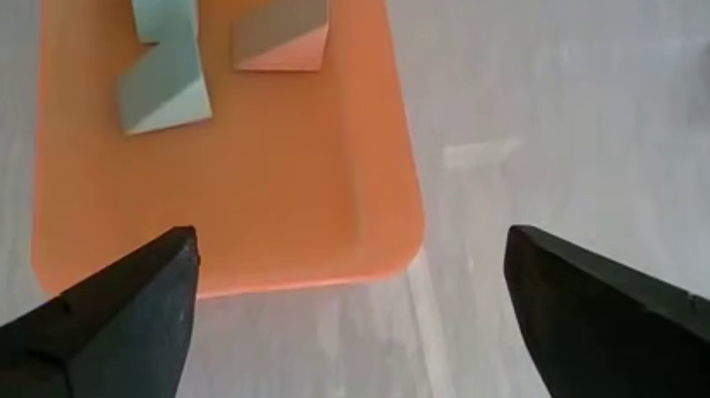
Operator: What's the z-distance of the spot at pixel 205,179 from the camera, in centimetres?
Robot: about 24.5 centimetres
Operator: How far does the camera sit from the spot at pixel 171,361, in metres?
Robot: about 0.089 metres
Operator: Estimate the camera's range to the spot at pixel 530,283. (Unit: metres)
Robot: about 0.102 metres
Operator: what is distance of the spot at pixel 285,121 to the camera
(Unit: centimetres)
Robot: about 25.7 centimetres
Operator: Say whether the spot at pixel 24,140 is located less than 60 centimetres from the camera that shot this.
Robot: yes
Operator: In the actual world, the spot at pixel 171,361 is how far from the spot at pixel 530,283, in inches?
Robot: about 2.5 inches
